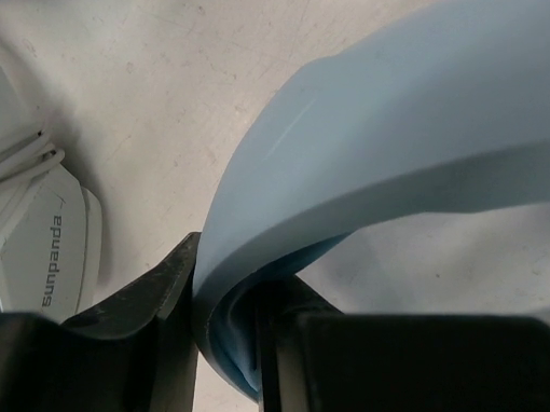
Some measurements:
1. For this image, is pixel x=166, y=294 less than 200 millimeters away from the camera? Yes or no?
yes
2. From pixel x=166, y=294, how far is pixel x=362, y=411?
66 millimeters
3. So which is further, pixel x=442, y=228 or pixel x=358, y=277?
pixel x=358, y=277
